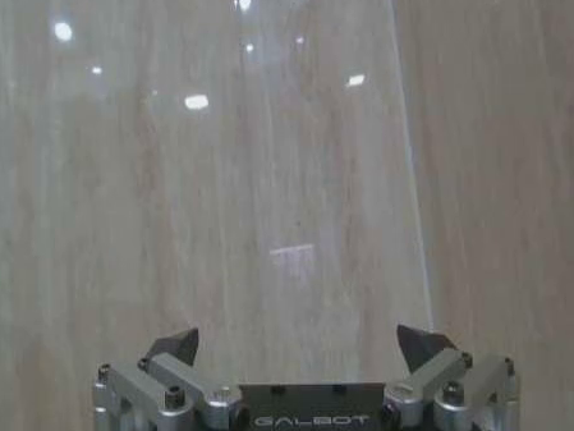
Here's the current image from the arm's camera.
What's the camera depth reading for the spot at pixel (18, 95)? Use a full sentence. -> The spot at pixel (18, 95) sits 60 cm from the camera.
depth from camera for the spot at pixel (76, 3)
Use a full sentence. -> The spot at pixel (76, 3) has a depth from the camera of 61 cm.
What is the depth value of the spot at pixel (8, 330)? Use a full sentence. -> The spot at pixel (8, 330) appears at a camera distance of 58 cm.
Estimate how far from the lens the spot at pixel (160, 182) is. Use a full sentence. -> In this image, the depth of the spot at pixel (160, 182) is roughly 59 cm.
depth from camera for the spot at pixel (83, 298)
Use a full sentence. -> The camera sees the spot at pixel (83, 298) at a depth of 58 cm.
